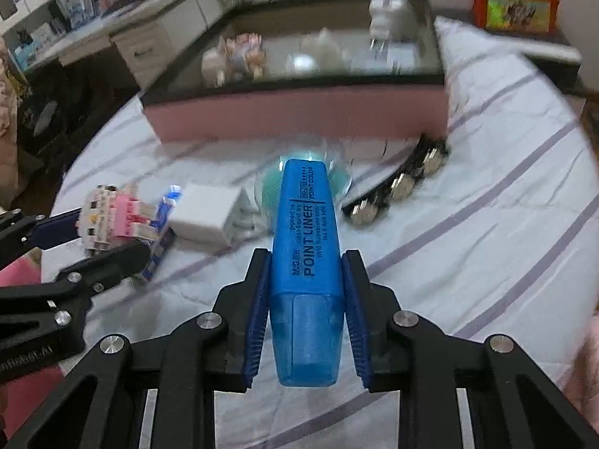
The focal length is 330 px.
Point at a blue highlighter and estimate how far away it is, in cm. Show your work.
Location: (306, 277)
Edge pixels: (270, 272), (341, 272)
Size in pixels = 341 − 270 = 71 px
True size ≈ 2.4 cm
Distance = focal length × true size / size in pixels = 330 × 2.4 / 71 = 11.2 cm
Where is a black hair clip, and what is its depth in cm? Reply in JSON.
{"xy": [429, 156], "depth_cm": 21.2}
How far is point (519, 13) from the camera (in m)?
0.86
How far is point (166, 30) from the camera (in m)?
1.05
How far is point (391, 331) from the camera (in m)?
0.07
